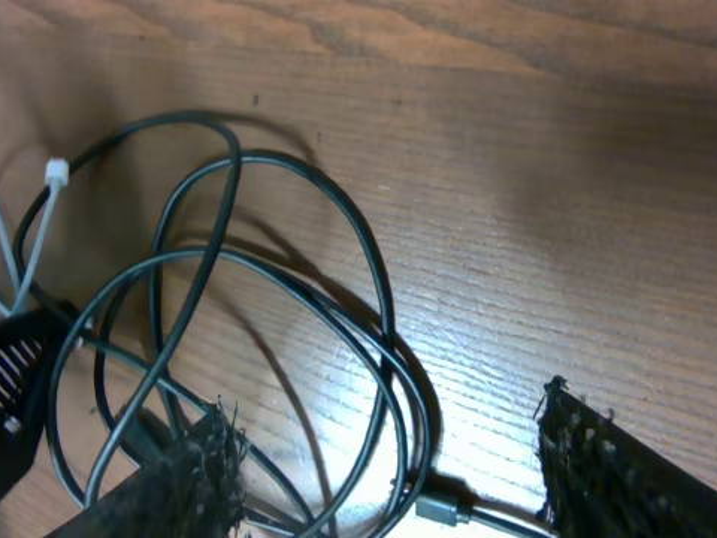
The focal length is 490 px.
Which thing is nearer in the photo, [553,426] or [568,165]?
[553,426]

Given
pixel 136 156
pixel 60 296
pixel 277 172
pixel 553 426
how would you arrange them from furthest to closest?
pixel 60 296, pixel 136 156, pixel 277 172, pixel 553 426

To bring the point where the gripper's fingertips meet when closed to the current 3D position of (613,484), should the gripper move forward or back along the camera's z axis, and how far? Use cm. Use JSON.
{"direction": "back", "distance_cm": 2.8}

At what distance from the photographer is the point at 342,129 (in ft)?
0.689

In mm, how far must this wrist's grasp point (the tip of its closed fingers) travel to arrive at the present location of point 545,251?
117

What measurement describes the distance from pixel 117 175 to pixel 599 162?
0.771 ft

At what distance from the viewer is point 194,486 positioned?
0.256 feet

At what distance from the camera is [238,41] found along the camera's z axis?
0.748 feet

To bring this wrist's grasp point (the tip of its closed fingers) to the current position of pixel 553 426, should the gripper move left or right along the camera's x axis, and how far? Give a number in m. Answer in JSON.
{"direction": "right", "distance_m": 0.033}

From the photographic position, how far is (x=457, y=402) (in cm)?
19.8

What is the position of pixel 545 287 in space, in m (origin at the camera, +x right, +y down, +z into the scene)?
(0.071, 0.007, 0.182)

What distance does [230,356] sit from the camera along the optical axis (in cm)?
24.1

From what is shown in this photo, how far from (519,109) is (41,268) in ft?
0.913

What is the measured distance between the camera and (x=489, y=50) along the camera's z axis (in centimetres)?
18.4

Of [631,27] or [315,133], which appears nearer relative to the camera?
[631,27]

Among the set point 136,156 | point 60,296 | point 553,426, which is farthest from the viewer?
point 60,296

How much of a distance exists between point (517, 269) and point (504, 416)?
0.192 feet

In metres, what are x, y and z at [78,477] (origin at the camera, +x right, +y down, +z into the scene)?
(-0.165, 0.123, 0.290)

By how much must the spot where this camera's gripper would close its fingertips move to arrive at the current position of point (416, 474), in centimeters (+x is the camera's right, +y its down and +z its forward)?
(2.2, 5.3, 11.2)

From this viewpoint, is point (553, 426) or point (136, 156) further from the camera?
point (136, 156)

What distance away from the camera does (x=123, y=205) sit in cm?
26.2

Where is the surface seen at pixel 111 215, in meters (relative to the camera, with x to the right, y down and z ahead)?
(-0.134, -0.029, 0.266)

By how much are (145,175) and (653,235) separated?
0.771 feet

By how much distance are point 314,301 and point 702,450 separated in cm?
15.8

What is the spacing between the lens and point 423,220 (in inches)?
7.83

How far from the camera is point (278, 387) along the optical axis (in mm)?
231

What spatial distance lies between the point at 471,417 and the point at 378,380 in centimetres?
4.1
